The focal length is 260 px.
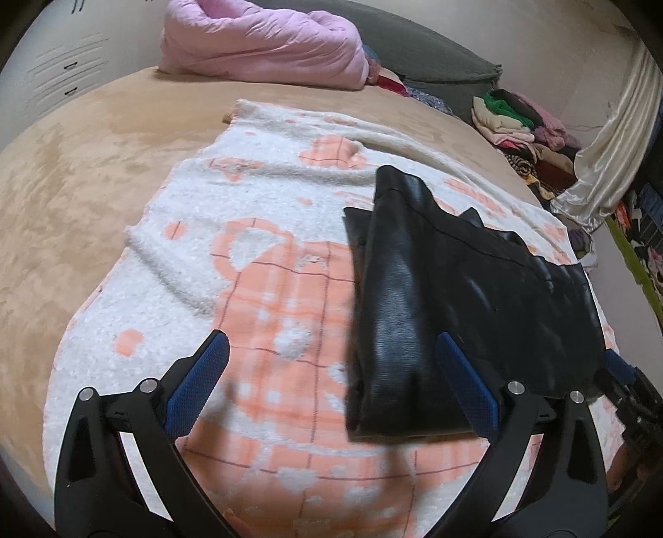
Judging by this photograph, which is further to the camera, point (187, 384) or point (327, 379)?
point (327, 379)

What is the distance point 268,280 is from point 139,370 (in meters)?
0.119

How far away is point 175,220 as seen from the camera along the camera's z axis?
0.670 feet

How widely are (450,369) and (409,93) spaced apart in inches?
71.94

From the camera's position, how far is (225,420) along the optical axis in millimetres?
120

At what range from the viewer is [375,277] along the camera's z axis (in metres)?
0.185

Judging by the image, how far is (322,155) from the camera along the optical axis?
0.351 meters

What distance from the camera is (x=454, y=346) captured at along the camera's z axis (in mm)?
93

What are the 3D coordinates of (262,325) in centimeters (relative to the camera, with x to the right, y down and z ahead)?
(-4.7, 4.2, 17.0)

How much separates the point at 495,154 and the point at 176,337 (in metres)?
1.482

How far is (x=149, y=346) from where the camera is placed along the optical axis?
0.131m

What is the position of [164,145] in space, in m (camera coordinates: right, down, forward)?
(-0.254, -0.185, 0.299)

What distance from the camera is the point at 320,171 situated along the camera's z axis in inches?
12.01

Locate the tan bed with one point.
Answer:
(82, 174)

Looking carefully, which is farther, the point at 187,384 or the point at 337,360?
the point at 337,360

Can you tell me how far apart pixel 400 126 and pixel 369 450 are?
32.35 inches

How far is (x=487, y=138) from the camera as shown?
4.391 feet

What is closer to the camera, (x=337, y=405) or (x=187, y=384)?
(x=187, y=384)
